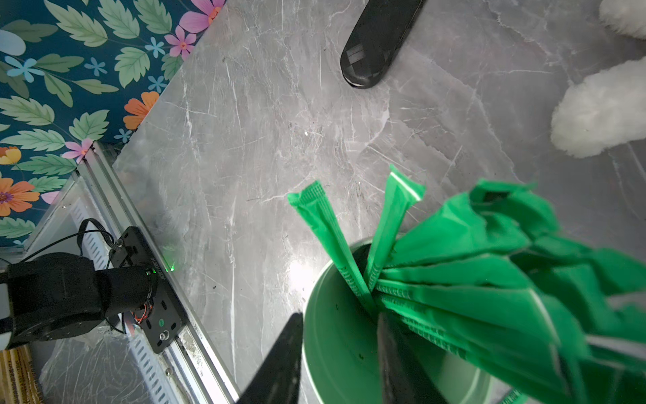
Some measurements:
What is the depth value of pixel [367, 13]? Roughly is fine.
Looks like 11 in.
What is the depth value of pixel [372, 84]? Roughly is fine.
Looks like 11 in.
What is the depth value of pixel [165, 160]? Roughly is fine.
Looks like 16 in.
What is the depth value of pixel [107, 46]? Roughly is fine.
Looks like 16 in.
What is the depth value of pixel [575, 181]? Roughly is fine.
Looks like 9 in.
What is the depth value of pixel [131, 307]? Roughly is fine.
Looks like 14 in.
